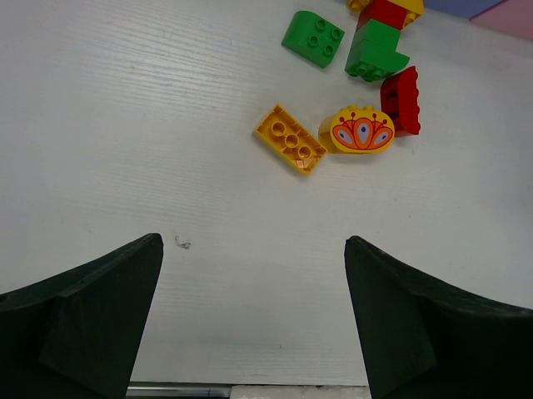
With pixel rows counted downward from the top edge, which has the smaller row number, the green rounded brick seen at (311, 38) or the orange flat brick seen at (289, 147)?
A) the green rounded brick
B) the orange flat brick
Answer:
A
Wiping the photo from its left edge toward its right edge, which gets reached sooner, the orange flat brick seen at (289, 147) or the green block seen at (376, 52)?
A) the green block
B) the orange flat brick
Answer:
B
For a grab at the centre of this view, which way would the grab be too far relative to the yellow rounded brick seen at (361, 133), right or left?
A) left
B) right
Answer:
A
